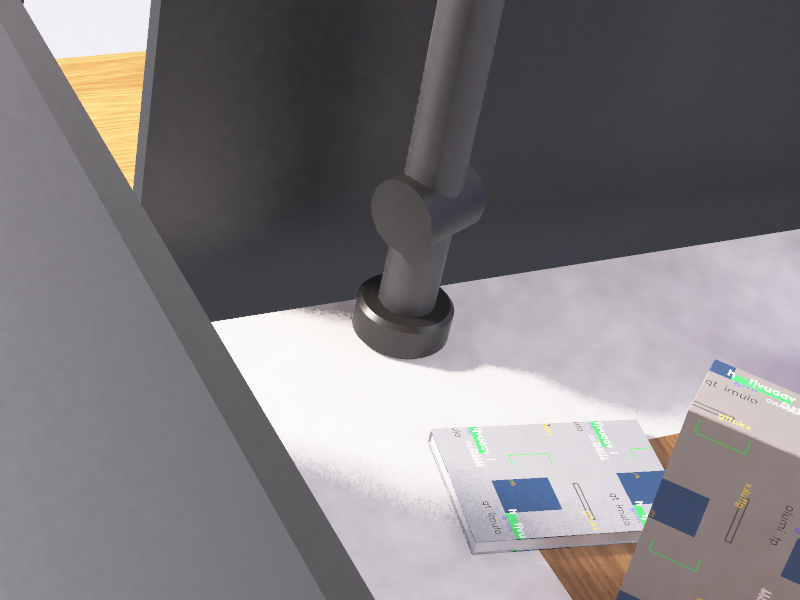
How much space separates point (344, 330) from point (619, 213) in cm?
37.0

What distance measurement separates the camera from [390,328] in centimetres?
132.6

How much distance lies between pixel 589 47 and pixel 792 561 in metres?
0.570

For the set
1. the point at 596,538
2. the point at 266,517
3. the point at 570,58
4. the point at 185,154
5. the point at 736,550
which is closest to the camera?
the point at 266,517

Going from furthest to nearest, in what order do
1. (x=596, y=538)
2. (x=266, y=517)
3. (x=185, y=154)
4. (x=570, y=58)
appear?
(x=570, y=58) > (x=185, y=154) > (x=596, y=538) > (x=266, y=517)

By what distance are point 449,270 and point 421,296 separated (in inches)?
8.32

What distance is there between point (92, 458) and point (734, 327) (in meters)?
0.725

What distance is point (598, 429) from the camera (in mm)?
1297

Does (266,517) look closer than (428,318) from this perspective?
Yes

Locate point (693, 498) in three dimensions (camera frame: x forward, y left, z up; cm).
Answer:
(104.5, -19.2, -13.0)

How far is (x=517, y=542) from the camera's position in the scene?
1.185 m

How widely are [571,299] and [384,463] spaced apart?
0.306 metres

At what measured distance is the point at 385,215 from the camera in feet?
4.218

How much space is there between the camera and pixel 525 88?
4.696ft

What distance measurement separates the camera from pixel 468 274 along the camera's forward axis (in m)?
1.550

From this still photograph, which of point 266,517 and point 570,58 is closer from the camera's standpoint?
point 266,517

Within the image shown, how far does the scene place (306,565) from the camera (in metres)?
0.672

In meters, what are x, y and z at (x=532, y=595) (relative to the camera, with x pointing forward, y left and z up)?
(1.157, -0.096, -0.214)

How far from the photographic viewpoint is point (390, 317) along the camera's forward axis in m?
1.332

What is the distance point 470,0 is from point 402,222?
0.198m

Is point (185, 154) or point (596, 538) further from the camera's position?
point (185, 154)

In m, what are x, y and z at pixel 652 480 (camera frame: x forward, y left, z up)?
(1.259, -0.199, -0.142)

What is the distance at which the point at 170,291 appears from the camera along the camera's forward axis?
2.637ft
